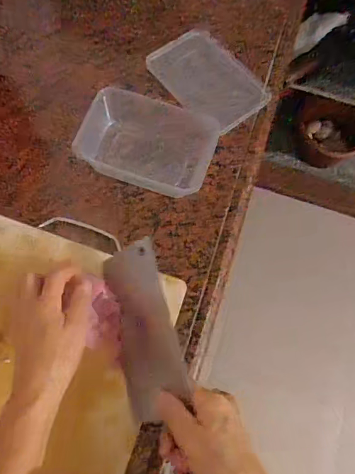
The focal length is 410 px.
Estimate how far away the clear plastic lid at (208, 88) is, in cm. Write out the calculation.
Edges: (170, 41), (247, 118)
Actual size ≈ 14.9 cm
Size in pixels = √((247 - 170)² + (118 - 41)²) = 109 px
Distance from the camera = focal length × actual size / size in pixels = 410 × 14.9 / 109 = 56.0 cm
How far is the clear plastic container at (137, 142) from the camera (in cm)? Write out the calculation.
Edges: (81, 122), (209, 165)
Actual size ≈ 17.1 cm
Size in pixels = √((209 - 81)² + (165 - 122)²) = 135 px
Distance from the camera = focal length × actual size / size in pixels = 410 × 17.1 / 135 = 51.9 cm
